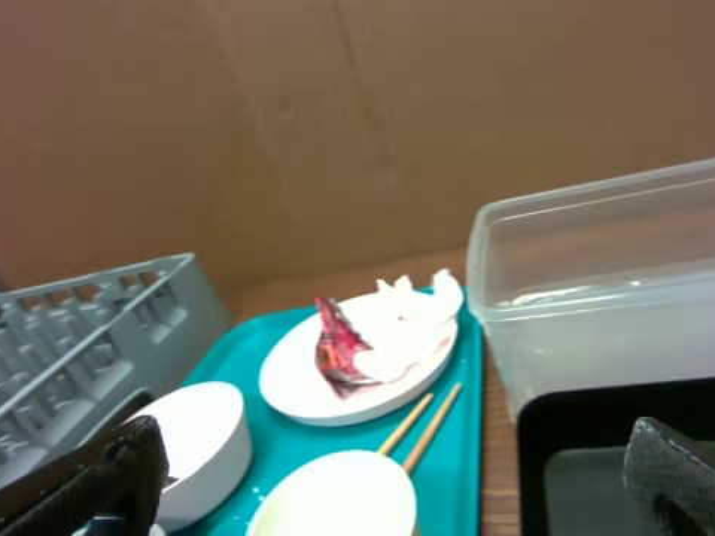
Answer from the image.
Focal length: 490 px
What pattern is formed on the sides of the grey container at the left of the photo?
The sides of the grey container have a regular pattern of slotted openings.

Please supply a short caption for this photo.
Used tableware on a teal tray between containers

For my depth test, please say which of the tub at (681, 283) and pixel (285, 317) is the farther object. Return JSON.
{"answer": "pixel (285, 317)"}

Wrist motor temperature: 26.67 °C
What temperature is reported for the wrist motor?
The reported wrist motor temperature is 26.67 °C.

Please tell me the depth of pixel (653, 509) as seen from the camera. [centimetres] Return JSON.
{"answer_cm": 8.2}

How far away from the viewer does the cup at (338, 499) sit (centimetres)? Return JSON.
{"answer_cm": 23.2}

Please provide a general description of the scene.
A teal tray holds white dishes, a pair of wooden sticks and a plate bearing a crumpled red and white item. A grey slotted rack stands to the left, while a clear plastic container and a black container stand to the right. A plain brown surface fills the background.

